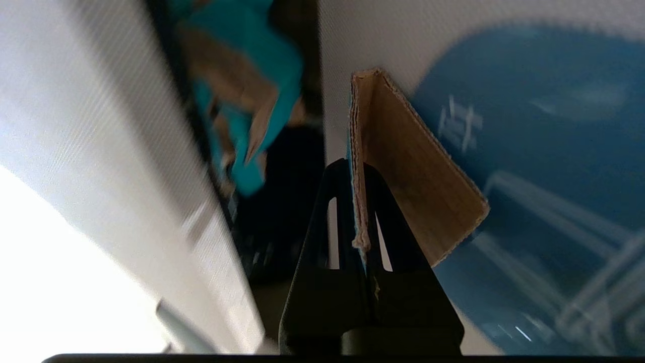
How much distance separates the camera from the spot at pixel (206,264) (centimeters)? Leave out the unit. 16
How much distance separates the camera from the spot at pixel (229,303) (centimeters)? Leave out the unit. 18
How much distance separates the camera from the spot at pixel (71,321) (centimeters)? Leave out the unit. 65
